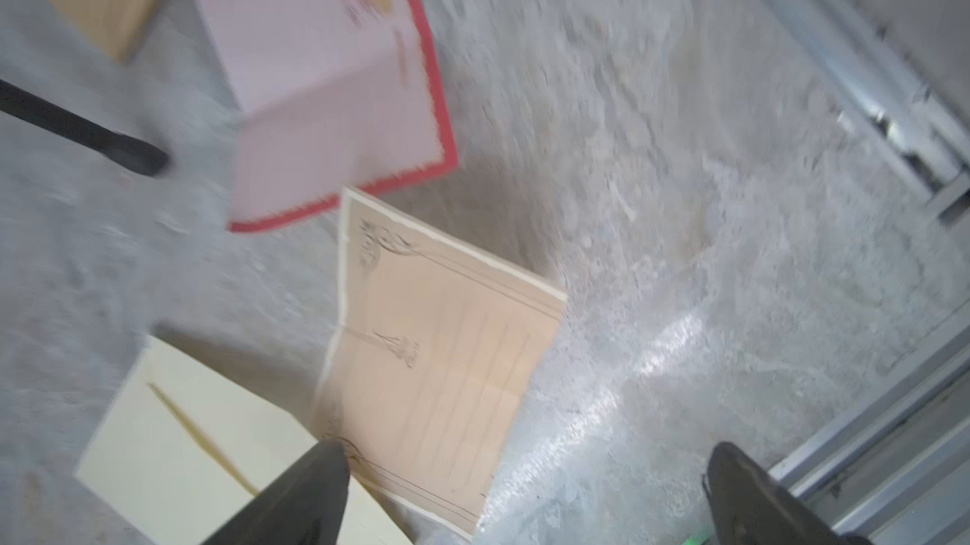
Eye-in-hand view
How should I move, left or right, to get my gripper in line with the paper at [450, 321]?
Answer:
Left, as far as I can tell.
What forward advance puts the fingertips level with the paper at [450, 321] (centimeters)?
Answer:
12.6 cm ahead.
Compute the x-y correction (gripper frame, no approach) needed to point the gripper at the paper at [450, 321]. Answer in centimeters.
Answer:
Shift 4.6 cm to the left and 5.8 cm down.
